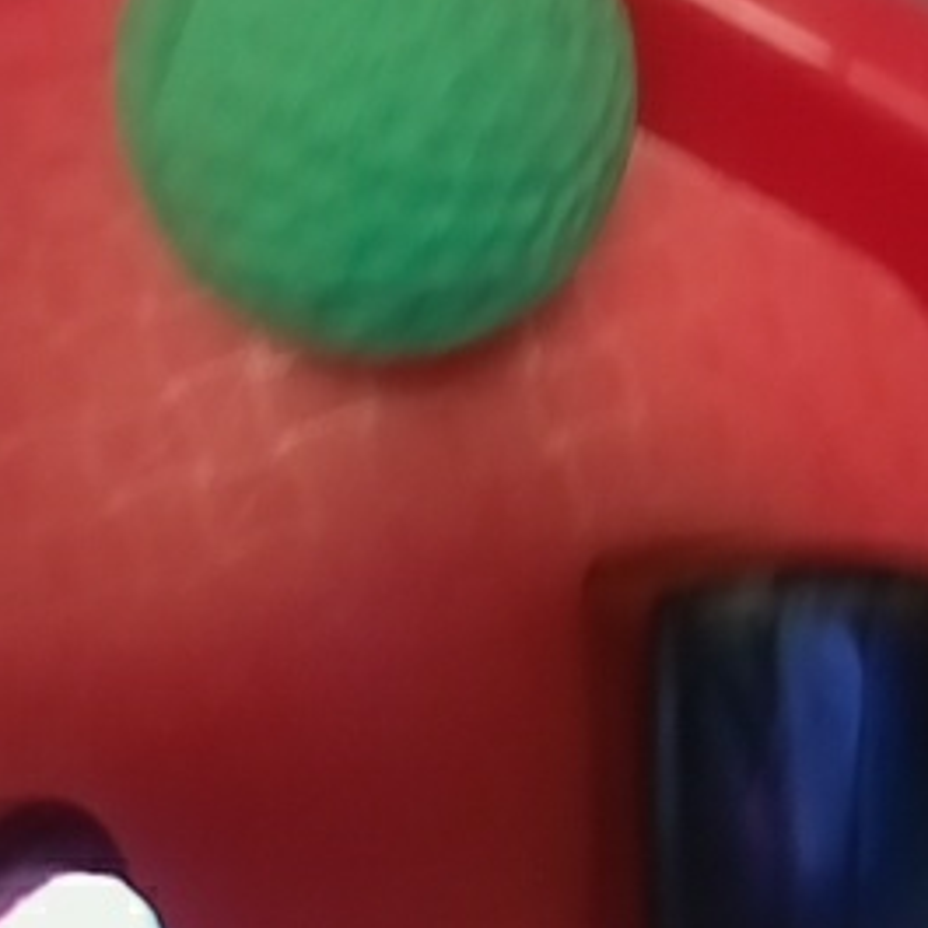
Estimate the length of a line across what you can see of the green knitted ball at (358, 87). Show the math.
Real size ≈ 3.7 cm
Endpoints: (117, 87), (632, 87)
Apparent size = 632 - 117 = 515 px
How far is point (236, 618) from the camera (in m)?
0.111
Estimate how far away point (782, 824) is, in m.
0.071
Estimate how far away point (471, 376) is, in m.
0.114
